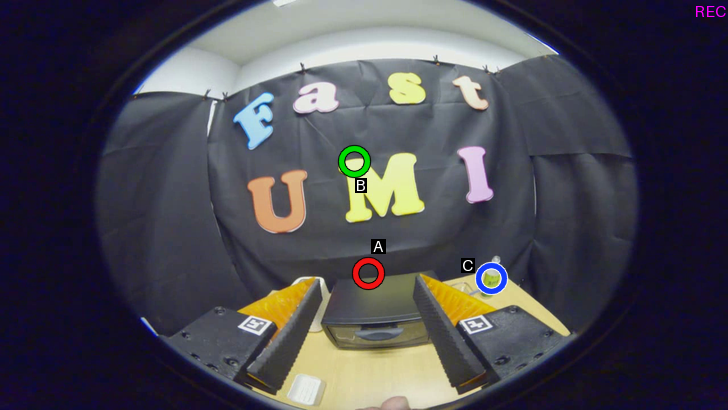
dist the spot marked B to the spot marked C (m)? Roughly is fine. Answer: Roughly 0.80 m.
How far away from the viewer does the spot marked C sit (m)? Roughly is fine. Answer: The camera is 0.49 m from the spot marked C.
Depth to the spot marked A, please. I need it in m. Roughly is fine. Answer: Looks like 0.81 m.
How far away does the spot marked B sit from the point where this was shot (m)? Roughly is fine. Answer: Roughly 0.83 m.
